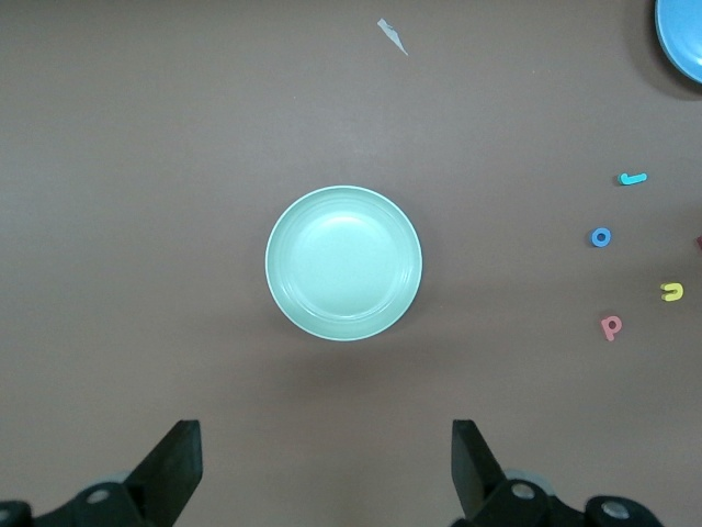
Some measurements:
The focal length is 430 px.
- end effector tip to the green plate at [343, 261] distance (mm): 395
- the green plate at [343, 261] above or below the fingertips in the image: above
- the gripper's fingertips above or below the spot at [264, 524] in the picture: above
